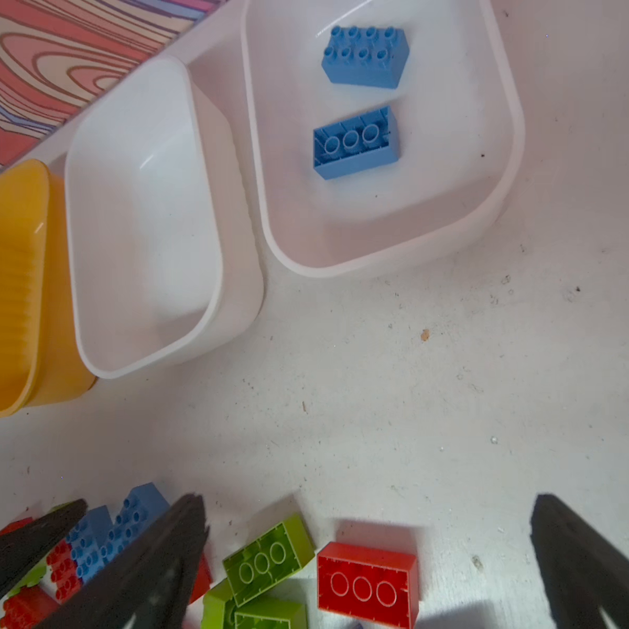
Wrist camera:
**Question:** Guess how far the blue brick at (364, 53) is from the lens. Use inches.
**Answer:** It's 10.7 inches away.

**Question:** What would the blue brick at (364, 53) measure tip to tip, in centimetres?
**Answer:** I make the blue brick at (364, 53) about 6.9 centimetres.

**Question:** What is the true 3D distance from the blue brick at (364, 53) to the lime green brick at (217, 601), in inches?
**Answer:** Best guess: 15.6 inches.

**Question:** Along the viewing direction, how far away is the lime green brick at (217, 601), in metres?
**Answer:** The lime green brick at (217, 601) sits about 0.254 metres away.

